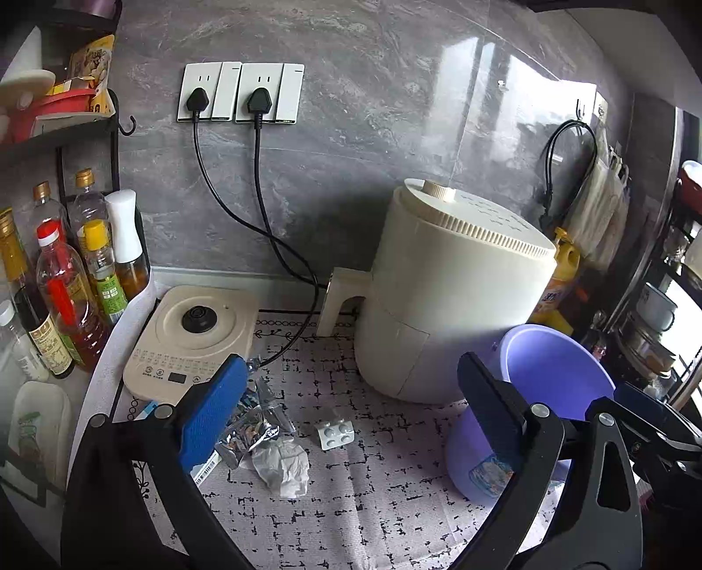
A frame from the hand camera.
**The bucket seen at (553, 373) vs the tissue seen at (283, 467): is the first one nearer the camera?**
no

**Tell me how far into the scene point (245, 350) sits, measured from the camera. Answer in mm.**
333 mm

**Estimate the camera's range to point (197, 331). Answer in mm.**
337 mm

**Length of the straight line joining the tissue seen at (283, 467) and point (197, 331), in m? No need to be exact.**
0.22 m

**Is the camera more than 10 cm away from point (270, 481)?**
yes

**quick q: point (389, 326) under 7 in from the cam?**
no

